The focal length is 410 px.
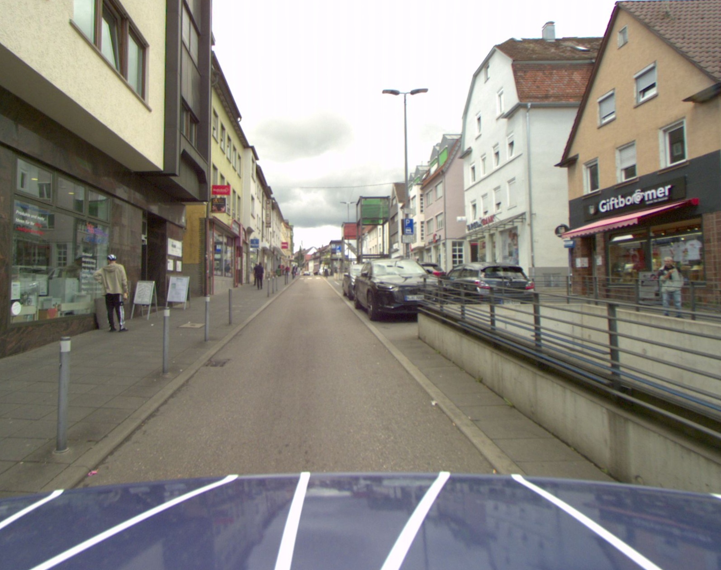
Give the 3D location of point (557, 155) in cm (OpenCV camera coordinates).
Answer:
(1088, -740, 2484)

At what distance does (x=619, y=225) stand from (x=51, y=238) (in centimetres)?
1766

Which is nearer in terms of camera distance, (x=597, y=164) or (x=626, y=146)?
(x=626, y=146)

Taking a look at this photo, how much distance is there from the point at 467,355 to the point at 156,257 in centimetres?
1087

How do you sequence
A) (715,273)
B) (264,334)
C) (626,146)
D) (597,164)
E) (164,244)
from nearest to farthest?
(264,334) < (164,244) < (715,273) < (626,146) < (597,164)

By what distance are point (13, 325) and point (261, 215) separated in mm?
32182

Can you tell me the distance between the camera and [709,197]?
14.1 metres

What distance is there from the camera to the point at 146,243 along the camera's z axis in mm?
12622

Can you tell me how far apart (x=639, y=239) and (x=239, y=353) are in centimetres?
1749

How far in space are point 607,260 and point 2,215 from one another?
66.7 feet

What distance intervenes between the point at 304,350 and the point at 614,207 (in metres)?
15.5

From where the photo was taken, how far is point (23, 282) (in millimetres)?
7538

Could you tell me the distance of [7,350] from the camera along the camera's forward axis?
5.78m

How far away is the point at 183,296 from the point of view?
13.0 metres

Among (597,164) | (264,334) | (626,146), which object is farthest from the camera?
(597,164)

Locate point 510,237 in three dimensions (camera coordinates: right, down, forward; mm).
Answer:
(9085, -3041, 27172)

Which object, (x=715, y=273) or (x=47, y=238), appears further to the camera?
(x=715, y=273)

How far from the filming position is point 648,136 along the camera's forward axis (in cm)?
1627

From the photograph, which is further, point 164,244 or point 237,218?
point 237,218

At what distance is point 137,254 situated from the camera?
1044 centimetres

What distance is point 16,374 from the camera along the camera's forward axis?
545 cm

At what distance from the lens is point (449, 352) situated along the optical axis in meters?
6.41

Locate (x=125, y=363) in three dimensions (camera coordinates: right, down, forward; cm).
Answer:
(-395, 132, 647)
